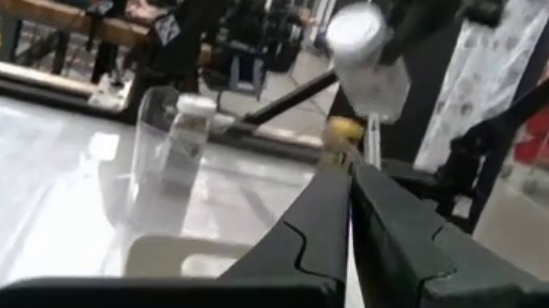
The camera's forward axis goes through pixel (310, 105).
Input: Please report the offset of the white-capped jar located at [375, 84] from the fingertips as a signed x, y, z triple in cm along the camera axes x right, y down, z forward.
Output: (4.5, -3.5, 28.2)
